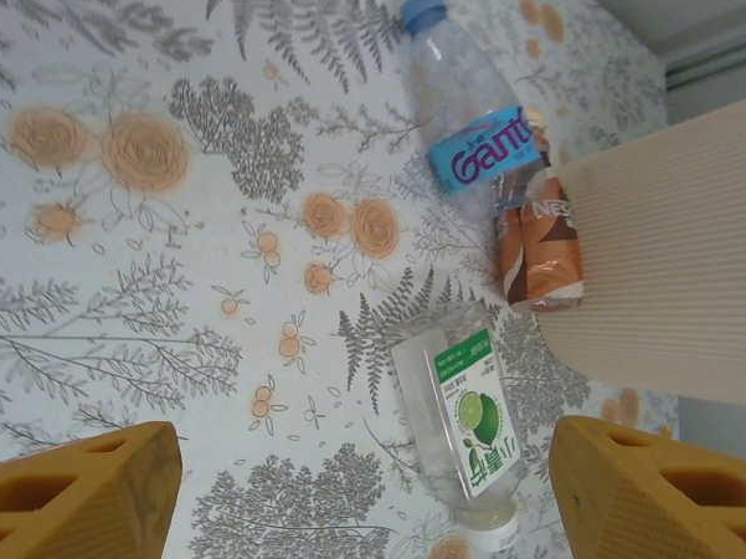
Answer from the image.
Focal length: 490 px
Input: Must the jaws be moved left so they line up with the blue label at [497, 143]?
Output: No
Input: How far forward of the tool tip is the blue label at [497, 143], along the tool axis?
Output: 9.6 inches
